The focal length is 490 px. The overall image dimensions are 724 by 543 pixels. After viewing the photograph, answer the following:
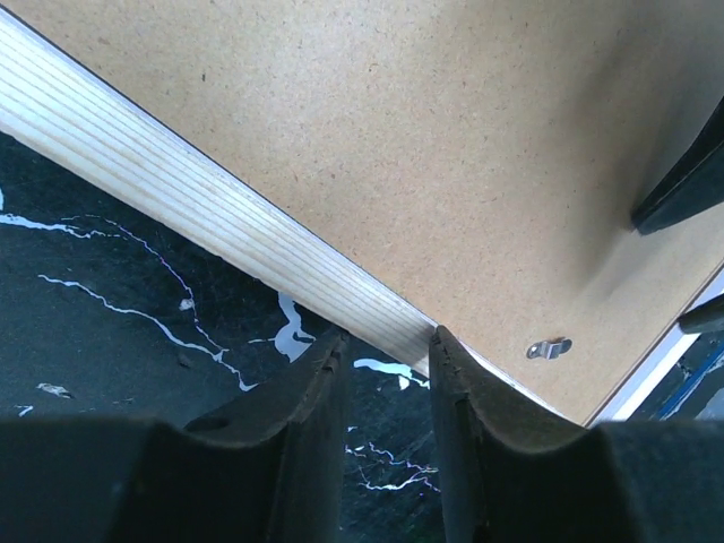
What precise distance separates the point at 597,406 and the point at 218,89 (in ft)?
0.770

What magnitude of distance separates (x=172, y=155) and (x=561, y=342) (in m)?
0.166

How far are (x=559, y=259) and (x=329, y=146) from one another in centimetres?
10.3

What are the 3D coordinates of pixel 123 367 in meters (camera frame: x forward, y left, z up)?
(0.130, 0.061, -0.025)

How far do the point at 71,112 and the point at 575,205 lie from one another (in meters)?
0.147

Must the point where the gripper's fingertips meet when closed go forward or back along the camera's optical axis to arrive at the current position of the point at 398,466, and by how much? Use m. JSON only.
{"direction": "forward", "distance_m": 0.058}

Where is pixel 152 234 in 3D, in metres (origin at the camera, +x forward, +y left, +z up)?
(0.119, 0.049, 0.009)

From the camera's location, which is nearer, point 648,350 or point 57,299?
point 57,299

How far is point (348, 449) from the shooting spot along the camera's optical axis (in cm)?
18.7

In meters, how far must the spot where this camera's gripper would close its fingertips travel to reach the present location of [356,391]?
0.036

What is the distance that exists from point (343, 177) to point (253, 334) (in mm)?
54

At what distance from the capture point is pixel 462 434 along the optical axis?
7.1 cm

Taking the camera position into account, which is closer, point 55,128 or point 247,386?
point 55,128

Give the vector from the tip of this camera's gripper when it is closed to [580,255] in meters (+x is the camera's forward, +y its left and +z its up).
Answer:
(0.031, -0.075, 0.025)

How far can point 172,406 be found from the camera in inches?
5.61

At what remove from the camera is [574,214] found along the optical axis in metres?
0.168

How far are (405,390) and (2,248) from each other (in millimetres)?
131

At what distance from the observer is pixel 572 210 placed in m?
0.166

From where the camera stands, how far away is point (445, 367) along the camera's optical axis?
0.105m

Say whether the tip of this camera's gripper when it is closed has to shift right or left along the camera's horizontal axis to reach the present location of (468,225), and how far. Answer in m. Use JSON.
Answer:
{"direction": "right", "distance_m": 0.025}

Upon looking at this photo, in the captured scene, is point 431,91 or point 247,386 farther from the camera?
point 247,386

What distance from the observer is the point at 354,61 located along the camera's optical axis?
0.361 feet

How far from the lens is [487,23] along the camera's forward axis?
0.120 meters

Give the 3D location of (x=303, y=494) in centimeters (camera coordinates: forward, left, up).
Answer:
(7.1, 0.8, -3.2)

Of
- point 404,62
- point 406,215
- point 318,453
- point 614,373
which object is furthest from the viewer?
point 614,373

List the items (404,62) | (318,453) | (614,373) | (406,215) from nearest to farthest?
(318,453)
(404,62)
(406,215)
(614,373)

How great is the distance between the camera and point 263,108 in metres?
0.107
